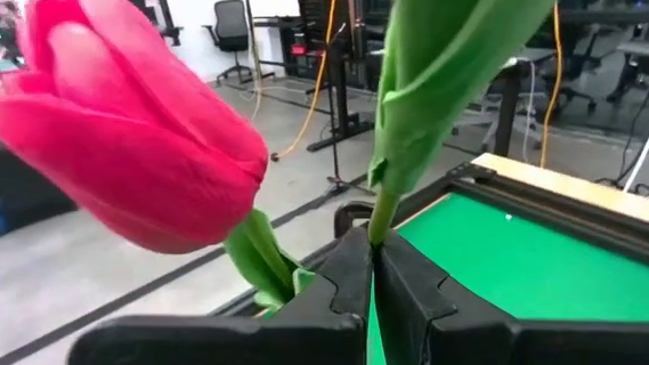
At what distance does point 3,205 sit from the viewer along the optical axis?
2.218 meters

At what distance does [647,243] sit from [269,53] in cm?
490.0

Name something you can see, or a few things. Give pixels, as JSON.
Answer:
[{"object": "pink flower", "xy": [130, 162]}]

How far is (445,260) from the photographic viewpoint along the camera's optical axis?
450 millimetres

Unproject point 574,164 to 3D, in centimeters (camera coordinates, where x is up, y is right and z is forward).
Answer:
(11.3, 160.1, 228.7)

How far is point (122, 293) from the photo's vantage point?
1693mm

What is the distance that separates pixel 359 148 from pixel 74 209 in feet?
6.580

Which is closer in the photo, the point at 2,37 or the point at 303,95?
the point at 2,37

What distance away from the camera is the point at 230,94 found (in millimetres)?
4506

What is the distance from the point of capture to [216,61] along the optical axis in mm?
5067

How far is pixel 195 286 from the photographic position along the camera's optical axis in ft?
5.524

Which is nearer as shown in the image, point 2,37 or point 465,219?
point 465,219

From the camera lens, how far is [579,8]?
104.93 inches

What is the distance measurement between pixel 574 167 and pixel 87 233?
297.9 cm

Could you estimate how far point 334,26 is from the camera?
2.117 metres

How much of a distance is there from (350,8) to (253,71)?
3125 millimetres

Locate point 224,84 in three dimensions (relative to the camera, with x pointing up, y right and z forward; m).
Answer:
(1.288, -1.321, 4.917)

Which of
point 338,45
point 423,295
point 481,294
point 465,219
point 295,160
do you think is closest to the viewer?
point 423,295
